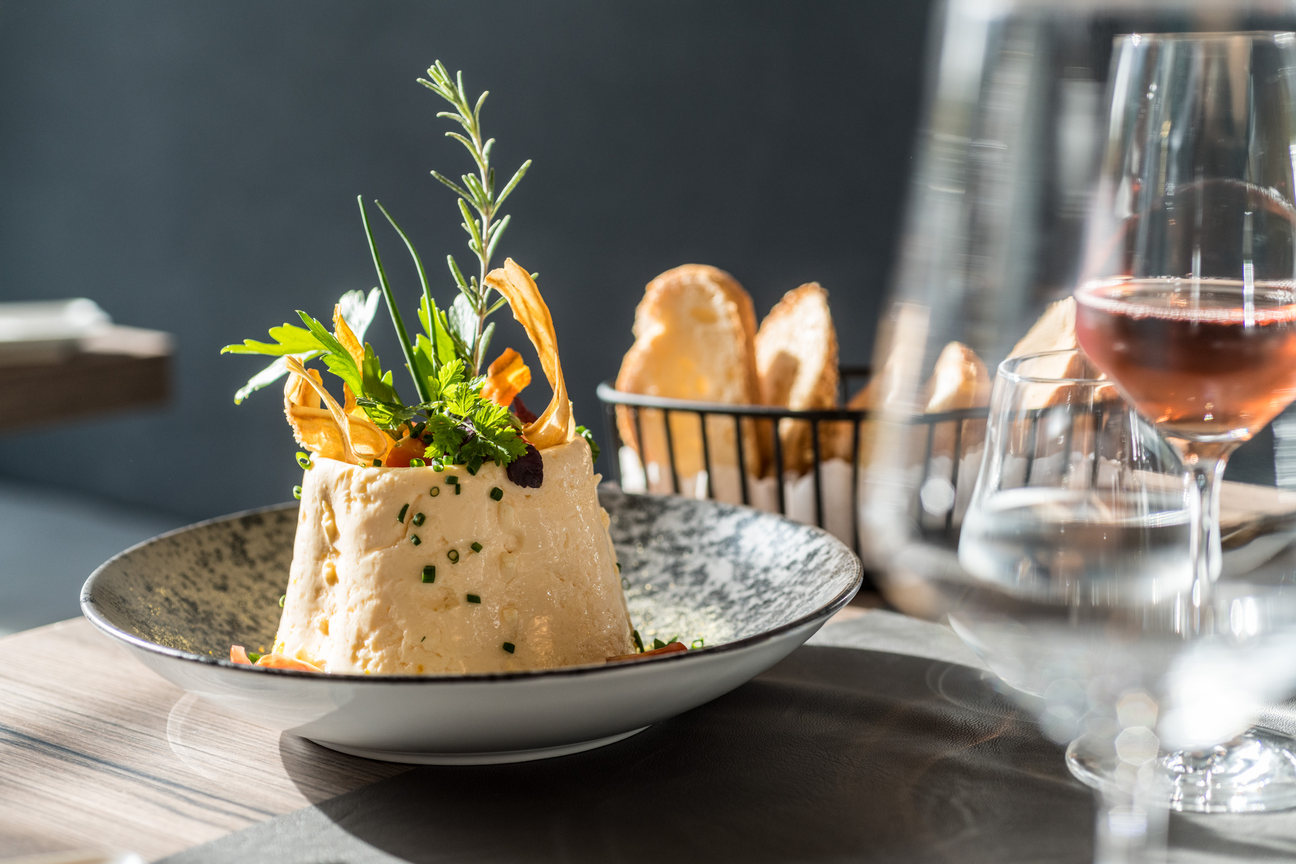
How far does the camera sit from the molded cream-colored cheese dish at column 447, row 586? Roughly 50.1 centimetres
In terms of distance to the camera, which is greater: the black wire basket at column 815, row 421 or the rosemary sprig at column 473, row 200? The black wire basket
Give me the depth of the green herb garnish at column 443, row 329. Roughly 54.4 centimetres
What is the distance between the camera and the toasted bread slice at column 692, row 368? Roughly 73.5 centimetres
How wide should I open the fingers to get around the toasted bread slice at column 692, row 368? Roughly 5.7 centimetres
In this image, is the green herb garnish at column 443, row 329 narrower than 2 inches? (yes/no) No
